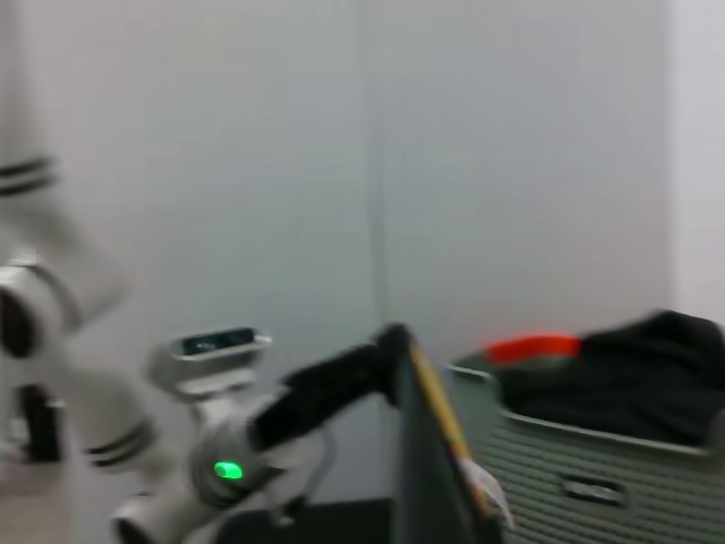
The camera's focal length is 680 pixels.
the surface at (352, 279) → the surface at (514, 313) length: 219 mm
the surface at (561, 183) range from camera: 857 mm
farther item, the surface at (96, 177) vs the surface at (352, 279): The surface at (352, 279)
